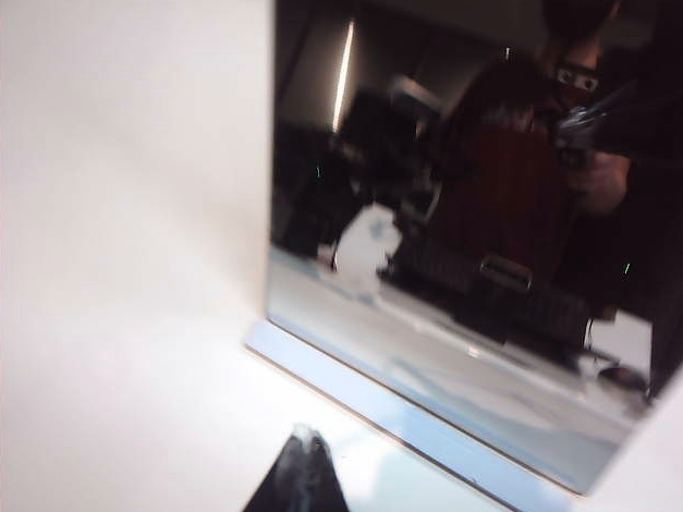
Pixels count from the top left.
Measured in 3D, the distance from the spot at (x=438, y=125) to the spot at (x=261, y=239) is 16.6 centimetres.
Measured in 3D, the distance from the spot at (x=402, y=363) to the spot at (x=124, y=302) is 18.6 centimetres.
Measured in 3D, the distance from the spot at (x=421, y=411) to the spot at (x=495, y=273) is 9.2 centimetres.
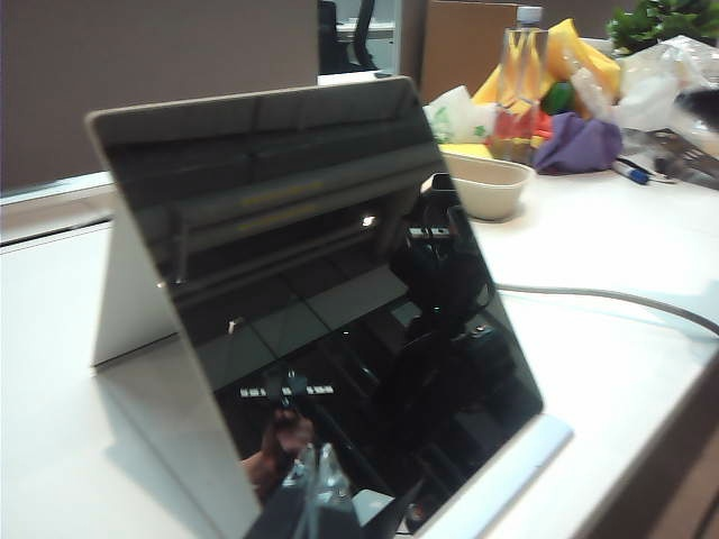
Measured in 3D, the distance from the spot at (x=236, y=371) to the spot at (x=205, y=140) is 12.3 centimetres.
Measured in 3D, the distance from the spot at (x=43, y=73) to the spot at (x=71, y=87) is 3.2 centimetres.
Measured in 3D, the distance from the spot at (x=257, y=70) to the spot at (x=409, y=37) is 33.9 centimetres.
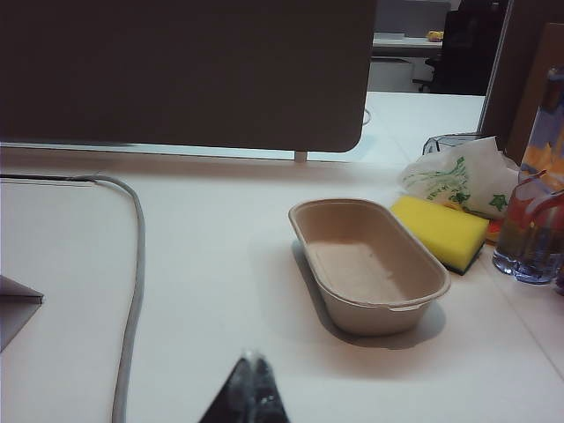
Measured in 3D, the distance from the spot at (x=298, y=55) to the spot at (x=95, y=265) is 41.8 centimetres.
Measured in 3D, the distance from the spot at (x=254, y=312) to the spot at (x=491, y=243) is 30.0 centimetres.
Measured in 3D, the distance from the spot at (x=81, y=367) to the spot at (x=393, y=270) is 28.3 centimetres.
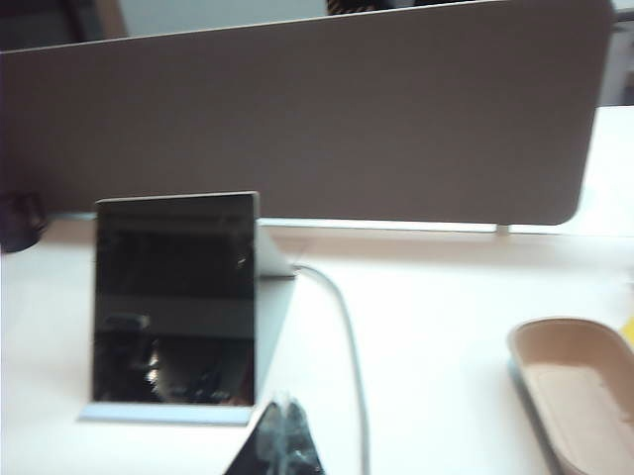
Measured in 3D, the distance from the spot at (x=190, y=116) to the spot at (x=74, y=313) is 35.4 centimetres.
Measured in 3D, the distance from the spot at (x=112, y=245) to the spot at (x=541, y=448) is 48.8 centimetres.
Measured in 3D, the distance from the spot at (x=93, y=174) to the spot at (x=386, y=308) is 63.0 centimetres.
